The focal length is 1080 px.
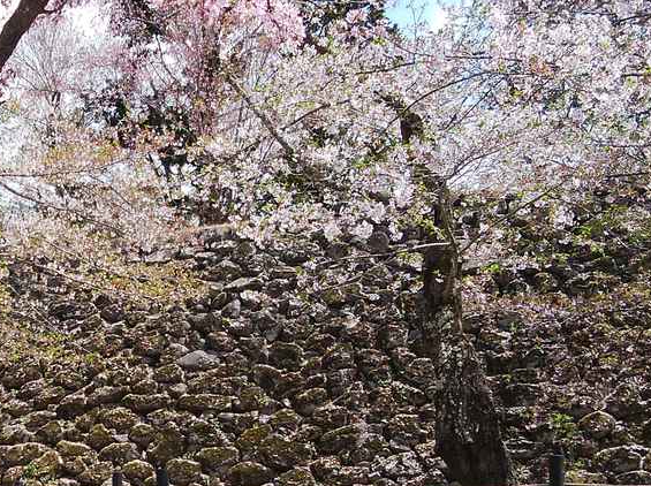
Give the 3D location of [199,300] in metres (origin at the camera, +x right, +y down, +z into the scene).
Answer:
(-1.61, 0.73, 13.66)

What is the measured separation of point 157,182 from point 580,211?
16.4 feet

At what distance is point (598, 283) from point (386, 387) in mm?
2751

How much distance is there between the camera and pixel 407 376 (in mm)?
12400

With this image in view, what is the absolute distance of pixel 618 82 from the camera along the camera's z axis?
27.7 ft

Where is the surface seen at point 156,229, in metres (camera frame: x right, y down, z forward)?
(-2.13, -0.16, 13.42)

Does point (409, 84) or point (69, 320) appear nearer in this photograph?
point (409, 84)

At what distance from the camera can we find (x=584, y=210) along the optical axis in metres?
11.7

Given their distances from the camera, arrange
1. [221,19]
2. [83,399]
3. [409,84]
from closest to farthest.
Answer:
[221,19], [409,84], [83,399]

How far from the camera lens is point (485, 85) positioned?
9376mm

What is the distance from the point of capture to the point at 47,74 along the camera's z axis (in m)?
20.8

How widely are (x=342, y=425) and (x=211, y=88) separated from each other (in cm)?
728

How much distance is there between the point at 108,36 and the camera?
19.6 meters

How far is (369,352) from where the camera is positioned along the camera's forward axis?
12.7 m

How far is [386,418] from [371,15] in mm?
4379

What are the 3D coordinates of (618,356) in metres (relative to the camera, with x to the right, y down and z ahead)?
(3.19, 1.25, 11.92)

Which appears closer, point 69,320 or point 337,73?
point 337,73

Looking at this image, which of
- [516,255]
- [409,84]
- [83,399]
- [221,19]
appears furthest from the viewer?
[83,399]

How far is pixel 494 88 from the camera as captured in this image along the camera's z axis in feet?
30.6

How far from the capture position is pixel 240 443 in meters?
12.2

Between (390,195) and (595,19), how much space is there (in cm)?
211

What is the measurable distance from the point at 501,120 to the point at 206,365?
17.9ft
